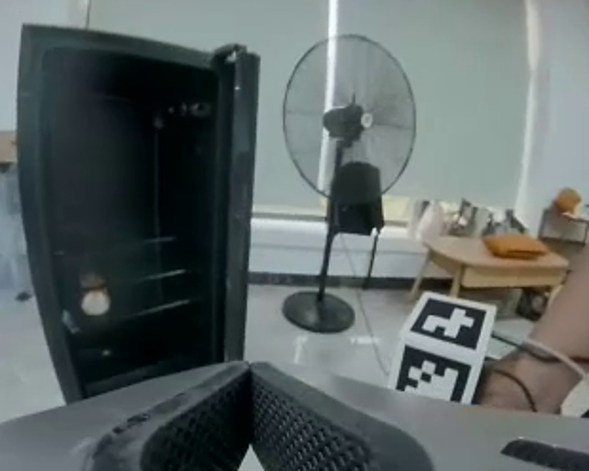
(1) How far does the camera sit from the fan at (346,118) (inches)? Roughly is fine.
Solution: It's 50 inches away.
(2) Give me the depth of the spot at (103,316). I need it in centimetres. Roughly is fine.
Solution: Estimated at 51 centimetres.
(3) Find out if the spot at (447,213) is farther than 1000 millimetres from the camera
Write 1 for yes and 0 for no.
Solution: 1
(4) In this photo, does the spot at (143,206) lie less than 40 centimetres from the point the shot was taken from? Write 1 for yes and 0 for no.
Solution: 0
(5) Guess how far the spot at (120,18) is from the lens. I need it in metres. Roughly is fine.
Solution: 1.43 metres or so.
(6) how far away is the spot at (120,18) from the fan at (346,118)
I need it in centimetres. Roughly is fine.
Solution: roughly 169 centimetres
